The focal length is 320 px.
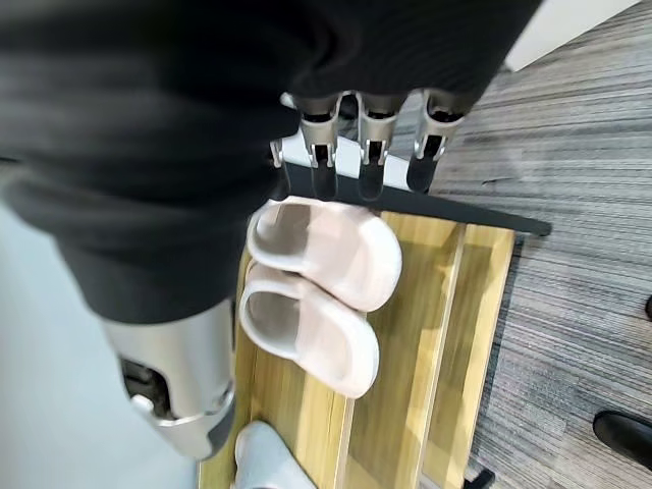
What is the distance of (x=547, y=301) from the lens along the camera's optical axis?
555 mm

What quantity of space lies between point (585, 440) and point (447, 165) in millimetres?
547

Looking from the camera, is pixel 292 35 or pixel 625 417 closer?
pixel 292 35

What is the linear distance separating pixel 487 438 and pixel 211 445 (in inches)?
28.63

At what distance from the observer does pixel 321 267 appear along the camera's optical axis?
0.32m

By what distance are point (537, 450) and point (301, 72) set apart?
2.420 ft

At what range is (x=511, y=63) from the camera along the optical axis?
1.897ft

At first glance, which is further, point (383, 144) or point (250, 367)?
point (250, 367)

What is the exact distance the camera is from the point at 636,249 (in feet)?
1.55

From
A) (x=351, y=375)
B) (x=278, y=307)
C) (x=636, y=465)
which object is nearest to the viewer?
(x=351, y=375)

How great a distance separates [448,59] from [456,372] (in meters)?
0.62

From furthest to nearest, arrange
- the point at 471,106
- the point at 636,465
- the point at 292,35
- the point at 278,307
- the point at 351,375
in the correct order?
the point at 636,465 → the point at 278,307 → the point at 351,375 → the point at 471,106 → the point at 292,35

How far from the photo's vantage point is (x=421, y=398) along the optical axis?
450 millimetres

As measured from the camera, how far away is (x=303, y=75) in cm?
6.1

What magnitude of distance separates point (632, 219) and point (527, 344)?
253 millimetres

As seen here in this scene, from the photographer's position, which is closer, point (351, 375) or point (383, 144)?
point (383, 144)

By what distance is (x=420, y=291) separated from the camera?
17.85 inches

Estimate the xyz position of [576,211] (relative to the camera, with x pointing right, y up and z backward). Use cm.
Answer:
(43.3, 7.9, -52.6)

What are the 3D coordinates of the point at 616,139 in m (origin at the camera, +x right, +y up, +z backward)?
(0.467, 0.185, -0.487)

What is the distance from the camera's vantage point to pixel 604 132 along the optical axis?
0.50 metres

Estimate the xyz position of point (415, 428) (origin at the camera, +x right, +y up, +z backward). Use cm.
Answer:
(14.7, -23.9, -45.7)

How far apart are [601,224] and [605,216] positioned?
1.3 cm

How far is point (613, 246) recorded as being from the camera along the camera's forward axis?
19.34 inches
